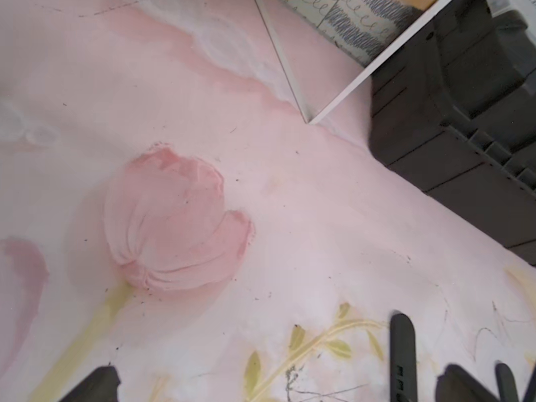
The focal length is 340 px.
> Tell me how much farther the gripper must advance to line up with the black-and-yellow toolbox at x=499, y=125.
10.5 inches
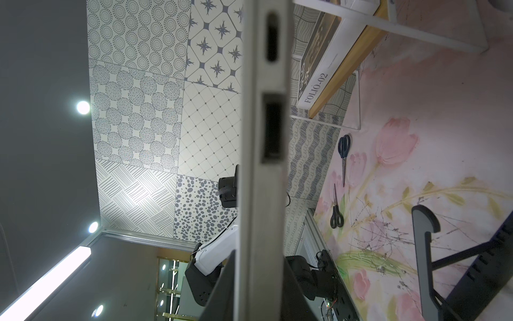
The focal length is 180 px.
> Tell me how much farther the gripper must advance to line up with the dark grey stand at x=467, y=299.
3.0 inches
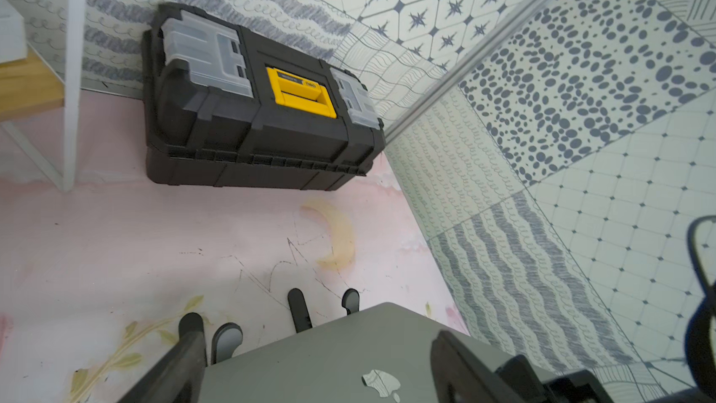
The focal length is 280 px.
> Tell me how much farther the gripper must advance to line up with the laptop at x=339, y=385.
3.1 inches
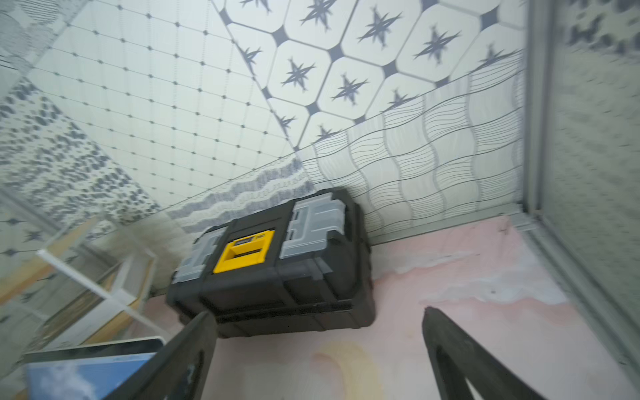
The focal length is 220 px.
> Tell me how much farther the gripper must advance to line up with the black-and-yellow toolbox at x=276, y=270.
8.0 inches
